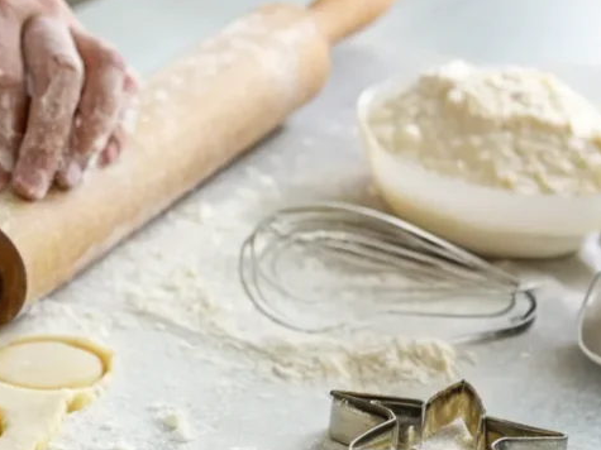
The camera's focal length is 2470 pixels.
The z-distance from the camera to the wire whisk is 126 cm.
The distance from the camera to the wooden rolling pin is 129 cm.
A grasp on the wire whisk requires a jaw opening of about 6 cm.
